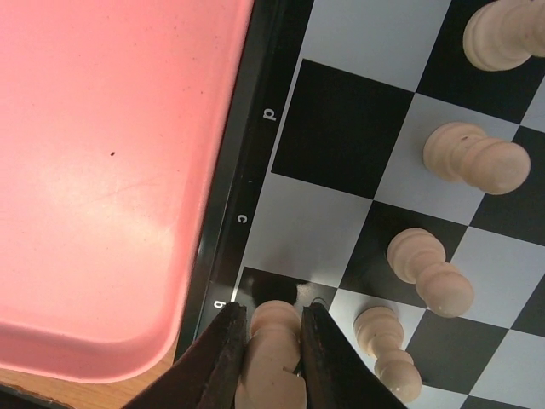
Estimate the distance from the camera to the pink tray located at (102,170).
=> 11.0 centimeters
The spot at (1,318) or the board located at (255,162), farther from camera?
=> the spot at (1,318)
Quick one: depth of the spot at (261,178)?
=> 9.7 centimeters
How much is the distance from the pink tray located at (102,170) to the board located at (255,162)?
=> 5.3 centimeters
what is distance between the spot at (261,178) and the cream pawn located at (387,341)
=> 6.2 centimeters
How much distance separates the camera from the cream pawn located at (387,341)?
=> 10.0 centimeters
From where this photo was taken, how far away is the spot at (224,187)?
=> 9.8 centimeters
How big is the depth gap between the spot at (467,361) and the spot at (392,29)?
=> 3.5 centimeters
